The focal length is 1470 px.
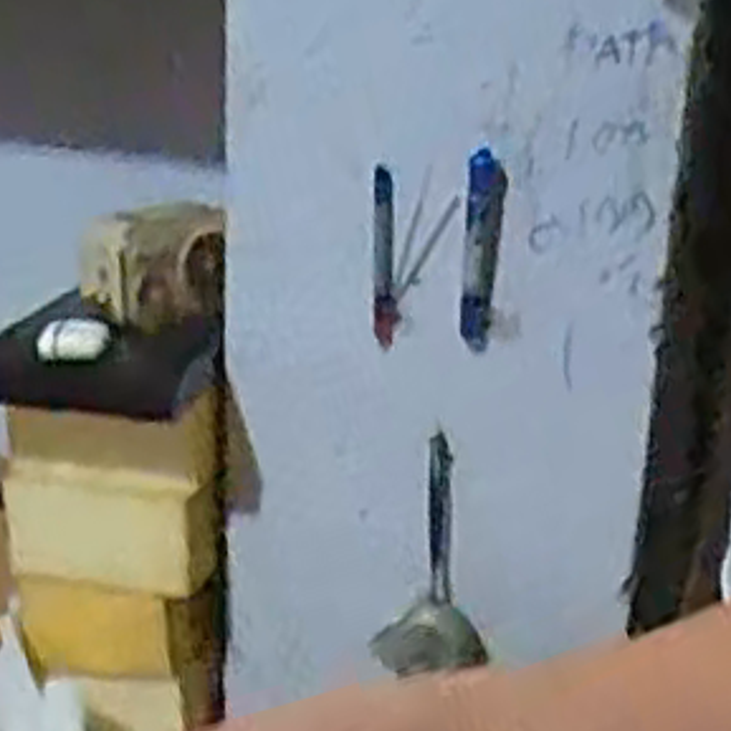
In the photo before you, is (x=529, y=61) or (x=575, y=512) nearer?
(x=529, y=61)

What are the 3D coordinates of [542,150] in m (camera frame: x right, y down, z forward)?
(0.127, -0.154, 1.063)

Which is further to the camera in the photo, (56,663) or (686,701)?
(56,663)

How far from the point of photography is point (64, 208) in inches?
58.81

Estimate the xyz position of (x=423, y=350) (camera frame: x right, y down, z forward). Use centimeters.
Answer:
(4.4, -1.1, 110.1)

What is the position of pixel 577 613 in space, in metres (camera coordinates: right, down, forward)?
(0.174, 0.204, 1.194)

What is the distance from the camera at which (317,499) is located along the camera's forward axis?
3.718 ft

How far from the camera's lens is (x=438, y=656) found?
45.02 inches

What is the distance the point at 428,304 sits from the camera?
1104 mm

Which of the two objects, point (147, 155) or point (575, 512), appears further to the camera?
point (147, 155)

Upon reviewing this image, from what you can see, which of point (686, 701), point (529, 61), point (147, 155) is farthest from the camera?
point (147, 155)

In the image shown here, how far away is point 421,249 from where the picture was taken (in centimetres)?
111.8

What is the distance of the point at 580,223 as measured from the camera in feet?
3.530

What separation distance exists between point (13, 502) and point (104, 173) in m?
0.505

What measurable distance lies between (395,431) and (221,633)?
213 mm

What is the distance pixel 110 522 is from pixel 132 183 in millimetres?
517

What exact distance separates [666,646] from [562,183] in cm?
69.4

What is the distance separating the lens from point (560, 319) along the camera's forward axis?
1091 mm

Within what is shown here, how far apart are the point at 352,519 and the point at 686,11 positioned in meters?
0.454

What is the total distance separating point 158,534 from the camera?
3.693ft

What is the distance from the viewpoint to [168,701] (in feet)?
3.747

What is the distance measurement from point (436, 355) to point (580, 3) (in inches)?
10.79

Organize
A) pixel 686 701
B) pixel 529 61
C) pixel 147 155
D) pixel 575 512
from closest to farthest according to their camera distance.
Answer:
pixel 686 701 → pixel 529 61 → pixel 575 512 → pixel 147 155
